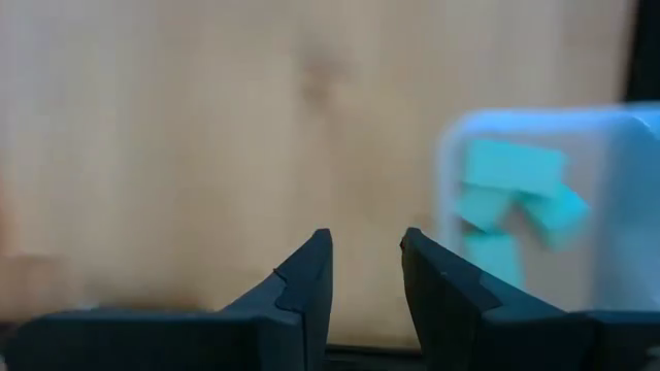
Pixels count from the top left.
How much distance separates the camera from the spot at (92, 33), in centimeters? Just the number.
24.5
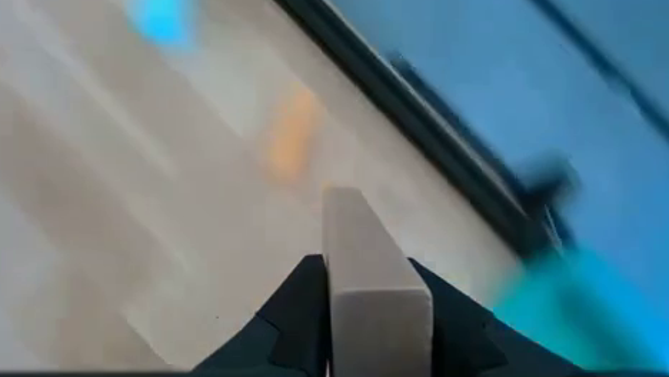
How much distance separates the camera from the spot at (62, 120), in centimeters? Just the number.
31.0
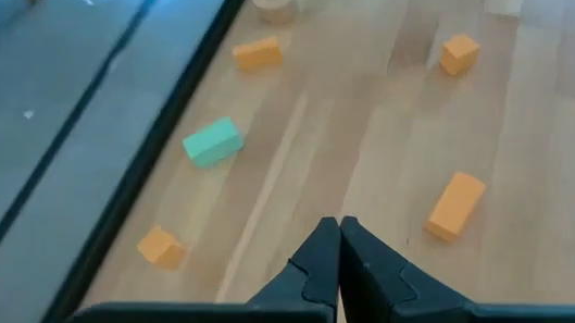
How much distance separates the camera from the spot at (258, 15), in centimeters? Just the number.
53.2
